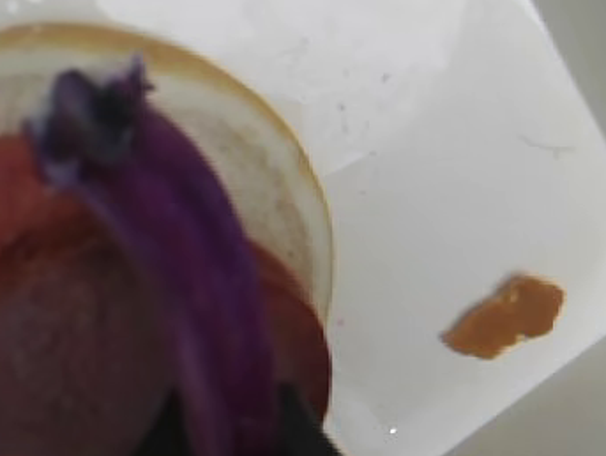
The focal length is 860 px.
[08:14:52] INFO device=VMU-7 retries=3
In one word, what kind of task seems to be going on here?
Cooking

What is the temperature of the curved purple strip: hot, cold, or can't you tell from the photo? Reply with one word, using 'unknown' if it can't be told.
Unknown

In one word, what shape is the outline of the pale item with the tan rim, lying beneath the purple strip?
Round

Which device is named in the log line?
The log line names the device VMU-7.

Give me the range from the camera to the spot at pixel <43, 377>.
Around 4.8 inches.

